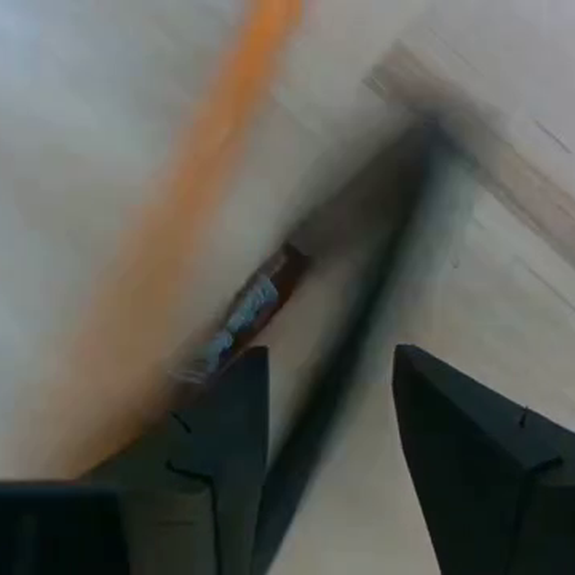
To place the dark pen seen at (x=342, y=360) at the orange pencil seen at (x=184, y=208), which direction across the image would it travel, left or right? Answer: Left.
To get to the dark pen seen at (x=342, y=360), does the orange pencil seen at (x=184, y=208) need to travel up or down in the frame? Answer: Down.
